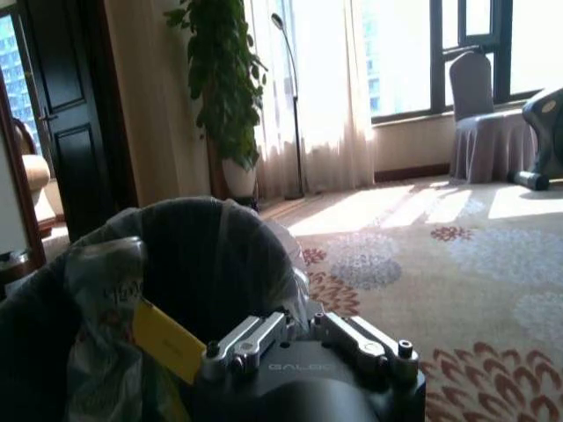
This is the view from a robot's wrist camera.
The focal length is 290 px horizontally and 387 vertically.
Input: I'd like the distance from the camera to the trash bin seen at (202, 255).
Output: approx. 0.24 m
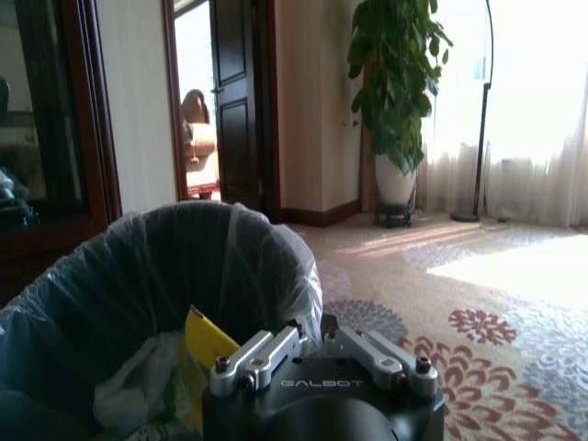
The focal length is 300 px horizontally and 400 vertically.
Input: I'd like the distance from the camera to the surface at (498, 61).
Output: approx. 2.29 m
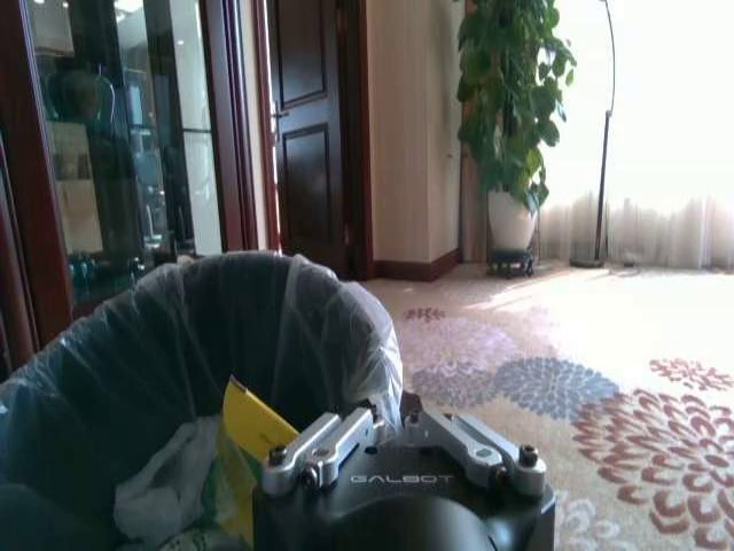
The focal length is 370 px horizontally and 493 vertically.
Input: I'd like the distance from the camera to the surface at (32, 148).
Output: approx. 0.63 m
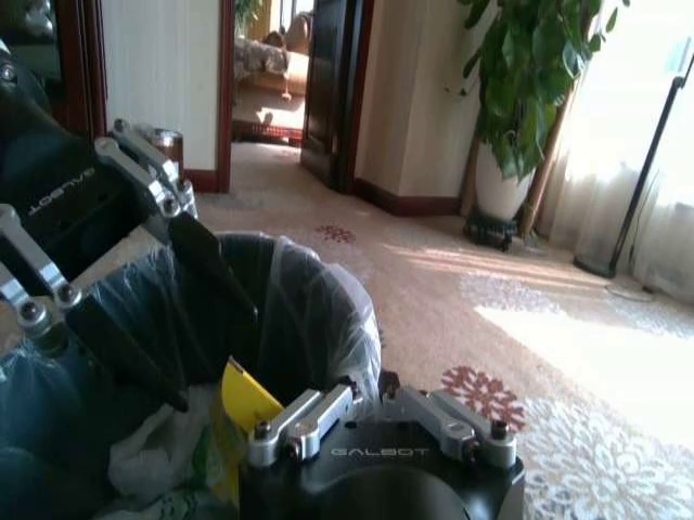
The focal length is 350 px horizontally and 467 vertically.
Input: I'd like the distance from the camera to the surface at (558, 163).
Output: approx. 2.30 m
